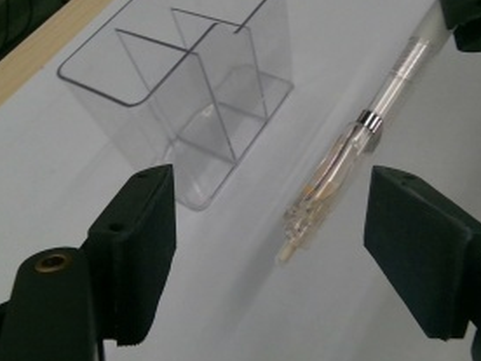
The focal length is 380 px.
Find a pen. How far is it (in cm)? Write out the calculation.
Location: (305, 215)
Opposite edges: (348, 125), (375, 144)
Span in pixels = √((375 − 348)² + (144 − 125)²) = 33 px
Actual span ≈ 1.2 cm
Distance from the camera = focal length × actual span ÷ span in pixels = 380 × 1.2 ÷ 33 = 13.8 cm
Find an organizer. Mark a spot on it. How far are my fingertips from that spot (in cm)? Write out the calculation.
Where the fingertips would meet: pixel (280, 215), depth ≈ 11.4 cm
Organizer: pixel (176, 75), depth ≈ 17.5 cm
Ahead = object depth − fingertip depth = 17.5 − 11.4 = 6.1 cm
Right of the fingertips ≈ -4.2 cm
Down from the fingertips ≈ -6.0 cm
Distance = √(ahead² + right² + down²) = √(6.1² + (-4.2)² + (-6.0)²) = 9.5 cm
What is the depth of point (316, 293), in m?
0.211
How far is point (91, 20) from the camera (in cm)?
43.0
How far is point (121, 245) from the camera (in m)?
0.073
